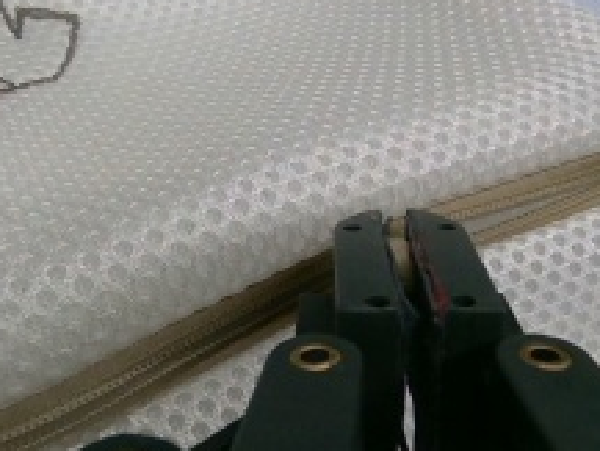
depth order point (194, 62) vs point (443, 391) - farther	point (194, 62)
dist point (443, 391) to point (363, 178)	4.4 cm
Euclidean point (92, 106)–point (131, 70)	2.2 cm
